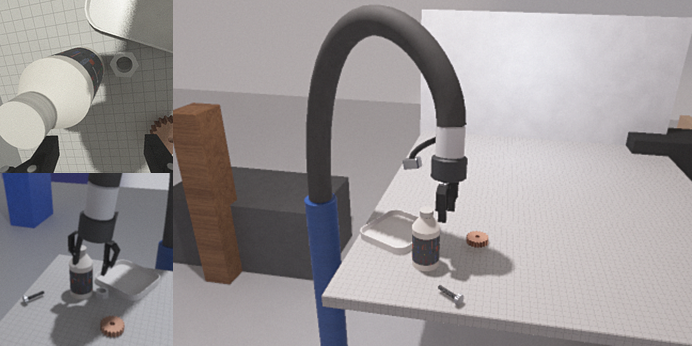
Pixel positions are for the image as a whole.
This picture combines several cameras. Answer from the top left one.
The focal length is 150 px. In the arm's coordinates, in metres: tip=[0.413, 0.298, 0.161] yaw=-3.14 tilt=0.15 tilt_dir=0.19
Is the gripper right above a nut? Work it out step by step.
Nut: at (126, 71)
Going straight down, the gripper lands at: (111, 92)
Gap right in the picture ≈ 0.020 m
Gap up in the picture ≈ 0.035 m
Picture right, in the arm's axes = (cos(yaw), sin(yaw)) = (cos(-3.14), sin(-3.14)) = (-1.000, -0.002)
Picture up, in the arm's axes = (-sin(yaw), cos(yaw)) = (0.002, -1.000)
Move = gap right * picture right + gap up * picture up = 0.020 * (-1.000, -0.002) + 0.035 * (0.002, -1.000) = (-0.020, -0.035) m
Goal = tip + move = (0.413, 0.298) + (-0.020, -0.035) = (0.393, 0.263) m
Length of the move = sqrt((-0.020)^2 + (-0.035)^2) = 0.040 m
Lined up (within 0.02 m)? 0.040 >= 0.02, so no
